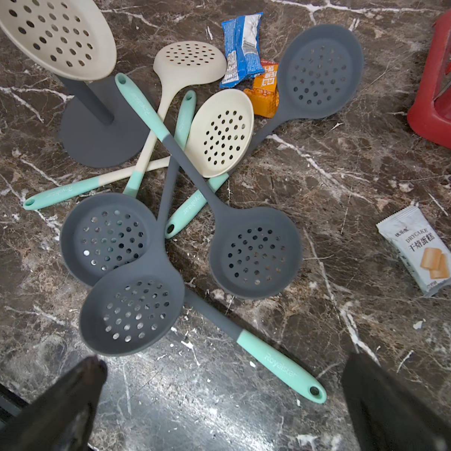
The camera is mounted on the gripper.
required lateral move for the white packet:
right
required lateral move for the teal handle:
right
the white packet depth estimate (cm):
27.2
